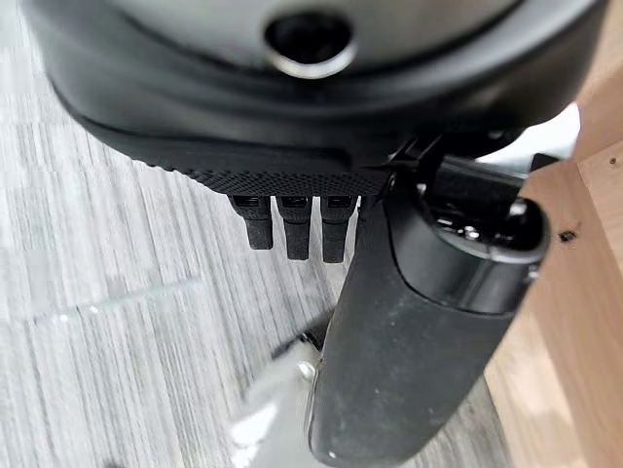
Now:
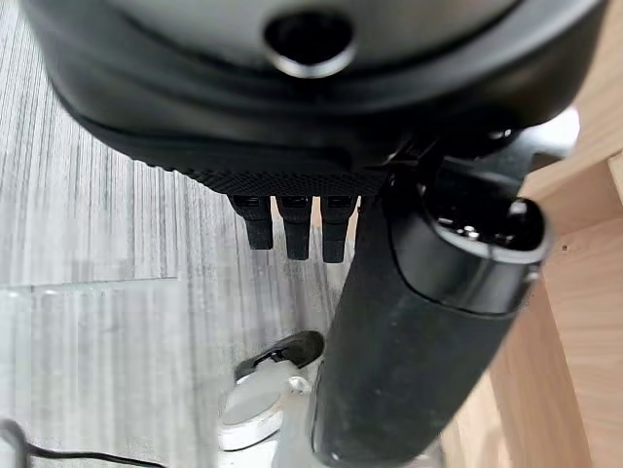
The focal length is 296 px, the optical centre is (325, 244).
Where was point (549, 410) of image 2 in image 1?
[611, 353]
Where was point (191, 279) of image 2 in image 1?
[214, 275]
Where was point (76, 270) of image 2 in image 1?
[111, 285]
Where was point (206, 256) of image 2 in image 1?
[224, 250]
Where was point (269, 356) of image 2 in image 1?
[299, 338]
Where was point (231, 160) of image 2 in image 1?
on the gripper
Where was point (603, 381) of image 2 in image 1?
out of view
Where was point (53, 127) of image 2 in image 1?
[57, 153]
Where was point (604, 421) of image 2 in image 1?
out of view
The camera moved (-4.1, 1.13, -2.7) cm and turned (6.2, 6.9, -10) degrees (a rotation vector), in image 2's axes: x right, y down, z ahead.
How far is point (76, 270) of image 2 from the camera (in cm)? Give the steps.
In image 1: (111, 285)
Lens distortion: small
Corrected for the turn = (111, 285) rotated by (-6.2, -6.9, 10) degrees = (40, 278)
Disparity in x = 40 - 76 = -36 px
Pixels from centre = 40 - 325 = -285 px
Depth = (focal length * move right - pixels from centre * move ahead) / disparity = (296 * (-4.1) - (-285) * (-2.7)) / (-36) = (-1213.6 - 769.5) / (-36) = -1983.1 / (-36) = 55.1 cm
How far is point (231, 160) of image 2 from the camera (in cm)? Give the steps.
In image 1: it moves with the camera, so can't triangulate
Depth by eye ≈ 6.1 cm
